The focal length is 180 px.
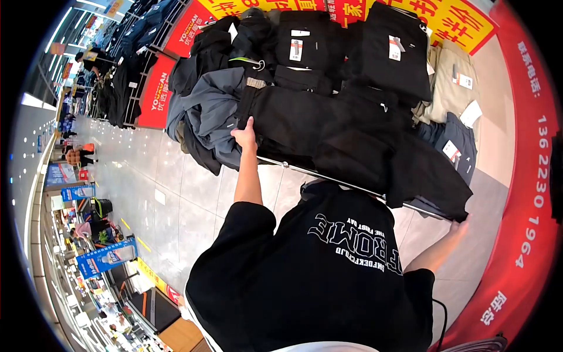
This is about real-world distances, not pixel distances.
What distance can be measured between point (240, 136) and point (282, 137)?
14.9 centimetres

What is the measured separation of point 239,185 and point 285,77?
1.380ft

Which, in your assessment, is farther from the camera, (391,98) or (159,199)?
(159,199)

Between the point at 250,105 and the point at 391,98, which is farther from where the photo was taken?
the point at 250,105

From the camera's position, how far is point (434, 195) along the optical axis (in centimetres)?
47.1

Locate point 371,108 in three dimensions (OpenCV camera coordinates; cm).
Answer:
(26.1, -21.7, 49.5)

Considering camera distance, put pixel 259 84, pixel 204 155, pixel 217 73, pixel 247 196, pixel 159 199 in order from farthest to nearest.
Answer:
pixel 159 199
pixel 204 155
pixel 259 84
pixel 217 73
pixel 247 196

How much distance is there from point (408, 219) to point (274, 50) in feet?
4.753

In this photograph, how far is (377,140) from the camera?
49.1 centimetres

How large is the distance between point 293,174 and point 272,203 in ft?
1.061

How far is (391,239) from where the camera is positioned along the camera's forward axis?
1.126 ft

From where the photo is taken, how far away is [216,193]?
5.497 feet

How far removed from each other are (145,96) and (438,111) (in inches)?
74.67

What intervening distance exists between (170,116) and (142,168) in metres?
2.102

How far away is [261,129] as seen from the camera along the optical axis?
630mm

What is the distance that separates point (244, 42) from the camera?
1.751ft

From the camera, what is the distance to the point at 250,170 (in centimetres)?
47.8

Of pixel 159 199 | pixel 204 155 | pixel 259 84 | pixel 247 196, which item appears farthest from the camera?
pixel 159 199

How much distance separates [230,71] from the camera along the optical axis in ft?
1.757

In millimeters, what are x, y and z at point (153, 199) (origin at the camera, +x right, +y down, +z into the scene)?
(-1843, 298, 1939)

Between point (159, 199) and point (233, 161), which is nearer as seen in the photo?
point (233, 161)

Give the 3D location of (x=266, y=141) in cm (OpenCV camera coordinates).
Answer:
(-8.8, -14.7, 72.4)

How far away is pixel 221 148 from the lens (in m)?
0.625
